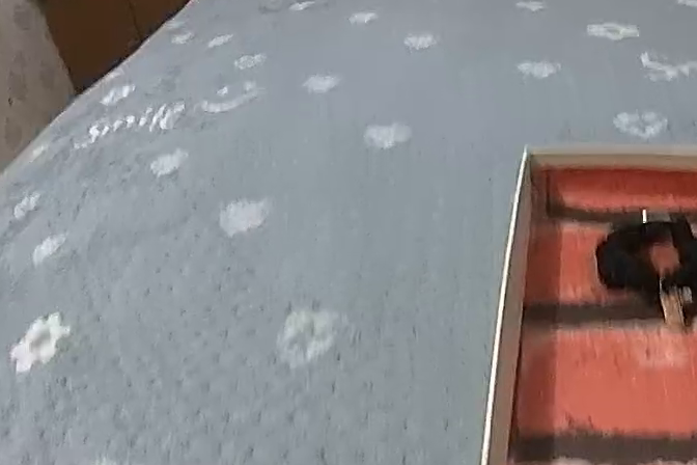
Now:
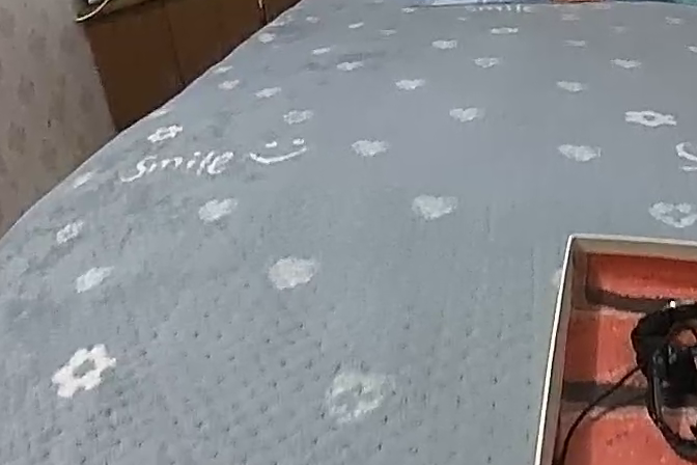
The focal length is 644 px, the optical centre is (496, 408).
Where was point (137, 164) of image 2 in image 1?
[90, 128]
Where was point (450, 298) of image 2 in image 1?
[404, 226]
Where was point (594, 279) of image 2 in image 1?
[554, 194]
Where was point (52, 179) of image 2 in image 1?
[12, 156]
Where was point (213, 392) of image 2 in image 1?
[165, 348]
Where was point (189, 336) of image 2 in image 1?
[141, 294]
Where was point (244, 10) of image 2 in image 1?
out of view
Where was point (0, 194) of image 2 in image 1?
out of view
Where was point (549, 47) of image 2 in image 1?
out of view
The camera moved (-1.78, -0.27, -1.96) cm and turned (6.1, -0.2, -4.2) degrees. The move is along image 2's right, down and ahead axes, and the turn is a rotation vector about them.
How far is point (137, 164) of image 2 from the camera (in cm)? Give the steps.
Same point in image 1: (90, 128)
Lens distortion: too large to triangulate
Depth by eye ≈ 62.4 cm
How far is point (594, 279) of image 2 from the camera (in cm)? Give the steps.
Same point in image 1: (554, 194)
Lens distortion: too large to triangulate
Depth by eye ≈ 39.2 cm
